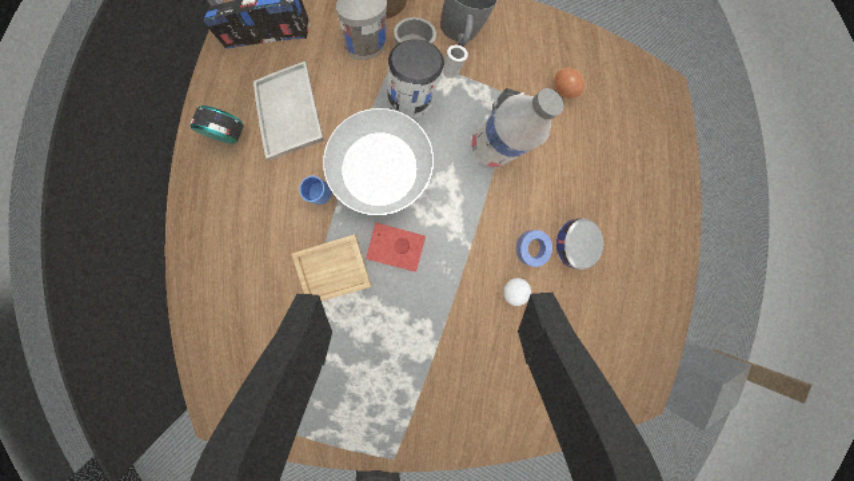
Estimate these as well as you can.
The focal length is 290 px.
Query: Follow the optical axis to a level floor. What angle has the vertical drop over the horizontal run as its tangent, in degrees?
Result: 82
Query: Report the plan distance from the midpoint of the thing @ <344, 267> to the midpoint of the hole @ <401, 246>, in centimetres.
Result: 10.7
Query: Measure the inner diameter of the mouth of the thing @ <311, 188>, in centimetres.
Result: 3.1
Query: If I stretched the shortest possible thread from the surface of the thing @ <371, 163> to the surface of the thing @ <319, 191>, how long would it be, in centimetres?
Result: 0.7
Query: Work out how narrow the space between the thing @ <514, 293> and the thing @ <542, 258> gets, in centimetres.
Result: 2.4
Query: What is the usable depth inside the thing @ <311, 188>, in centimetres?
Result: 4.3
